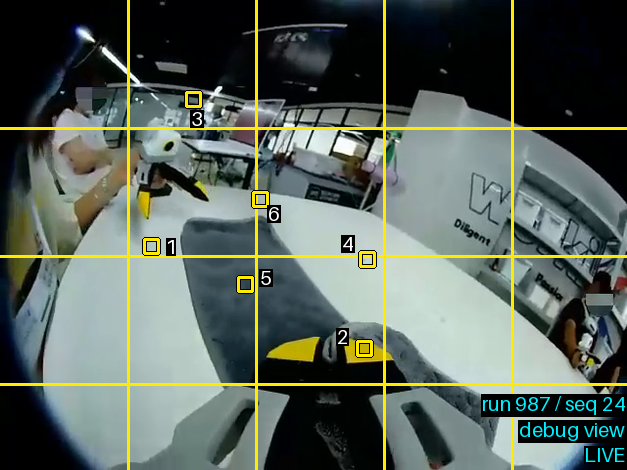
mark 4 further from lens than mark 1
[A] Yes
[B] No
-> [A] Yes
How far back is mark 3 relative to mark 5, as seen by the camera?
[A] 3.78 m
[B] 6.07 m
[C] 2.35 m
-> [A] 3.78 m
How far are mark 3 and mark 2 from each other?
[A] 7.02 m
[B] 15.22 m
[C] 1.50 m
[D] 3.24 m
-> [A] 7.02 m
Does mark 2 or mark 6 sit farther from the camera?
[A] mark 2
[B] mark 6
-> [B] mark 6
